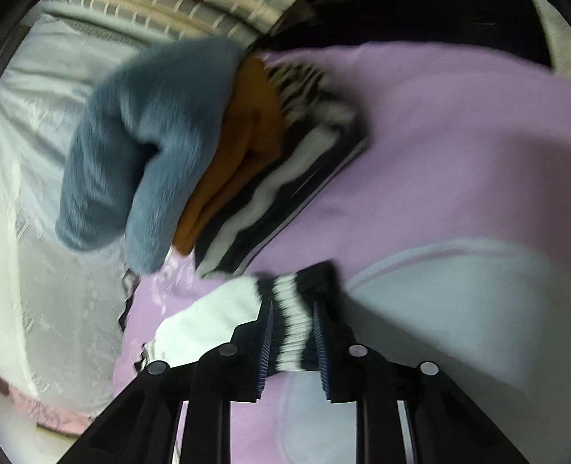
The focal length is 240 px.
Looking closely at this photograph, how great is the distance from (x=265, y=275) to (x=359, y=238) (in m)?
0.08

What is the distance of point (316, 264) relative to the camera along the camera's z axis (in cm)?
12.5

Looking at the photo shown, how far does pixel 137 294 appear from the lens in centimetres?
55.5

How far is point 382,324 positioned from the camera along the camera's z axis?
8.8 centimetres

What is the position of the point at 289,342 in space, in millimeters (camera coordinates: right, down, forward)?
(2, 59, 117)

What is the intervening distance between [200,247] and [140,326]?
0.51 meters

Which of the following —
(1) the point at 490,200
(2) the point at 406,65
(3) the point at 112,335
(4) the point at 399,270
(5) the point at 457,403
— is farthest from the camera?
(3) the point at 112,335

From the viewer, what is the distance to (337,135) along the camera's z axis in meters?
0.12

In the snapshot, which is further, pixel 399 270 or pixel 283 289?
pixel 283 289

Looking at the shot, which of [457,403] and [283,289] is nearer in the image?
[457,403]

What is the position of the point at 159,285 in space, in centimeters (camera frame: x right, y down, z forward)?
(-24.0, 9.8, 39.6)

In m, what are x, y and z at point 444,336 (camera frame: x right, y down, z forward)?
(0.057, 0.037, 0.065)

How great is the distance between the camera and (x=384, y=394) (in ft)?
0.17

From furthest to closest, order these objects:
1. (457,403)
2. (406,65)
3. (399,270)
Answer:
(406,65) → (399,270) → (457,403)

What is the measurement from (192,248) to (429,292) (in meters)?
0.18

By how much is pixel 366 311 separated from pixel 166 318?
34.4 cm

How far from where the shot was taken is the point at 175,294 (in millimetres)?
338

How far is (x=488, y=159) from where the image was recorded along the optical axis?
6.7cm

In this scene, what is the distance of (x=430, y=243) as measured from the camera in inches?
3.21

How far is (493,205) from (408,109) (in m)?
0.07

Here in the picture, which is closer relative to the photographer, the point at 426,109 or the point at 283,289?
the point at 426,109

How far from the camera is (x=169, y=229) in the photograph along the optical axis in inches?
5.58

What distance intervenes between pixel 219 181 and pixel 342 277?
0.09 meters
